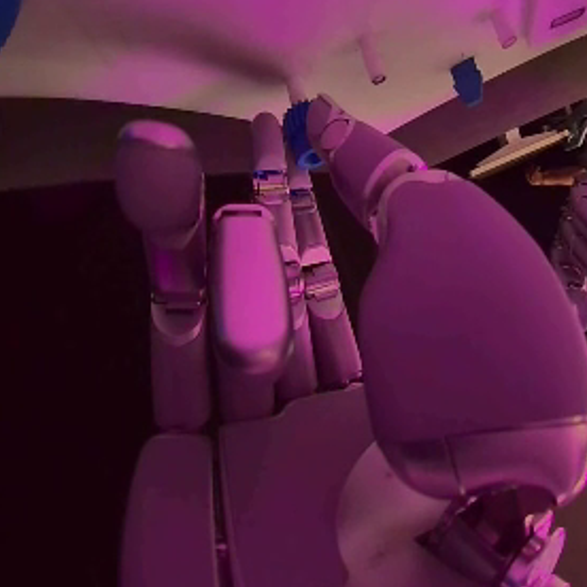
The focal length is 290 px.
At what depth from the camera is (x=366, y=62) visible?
109mm

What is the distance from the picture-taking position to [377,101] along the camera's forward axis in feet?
0.564

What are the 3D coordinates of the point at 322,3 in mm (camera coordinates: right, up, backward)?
(6, 82, -80)

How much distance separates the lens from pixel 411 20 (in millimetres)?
95

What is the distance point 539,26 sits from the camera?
90 millimetres

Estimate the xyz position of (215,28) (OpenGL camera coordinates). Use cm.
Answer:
(-3.1, 7.0, -8.1)

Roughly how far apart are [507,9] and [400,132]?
17.0cm

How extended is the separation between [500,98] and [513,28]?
16.7 centimetres

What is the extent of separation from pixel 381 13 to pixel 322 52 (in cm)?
3.1

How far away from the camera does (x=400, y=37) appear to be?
0.107 meters

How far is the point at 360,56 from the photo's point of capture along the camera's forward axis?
0.118 metres

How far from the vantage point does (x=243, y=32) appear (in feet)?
0.282

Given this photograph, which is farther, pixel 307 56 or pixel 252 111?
pixel 252 111

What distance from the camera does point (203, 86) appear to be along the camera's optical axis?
0.358 ft

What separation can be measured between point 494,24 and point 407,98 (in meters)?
0.090

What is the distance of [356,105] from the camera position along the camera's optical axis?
170mm

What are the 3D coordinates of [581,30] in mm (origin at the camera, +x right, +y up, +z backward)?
(192, 138, -89)

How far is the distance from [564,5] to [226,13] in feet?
0.564

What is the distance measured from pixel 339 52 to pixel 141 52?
0.086m
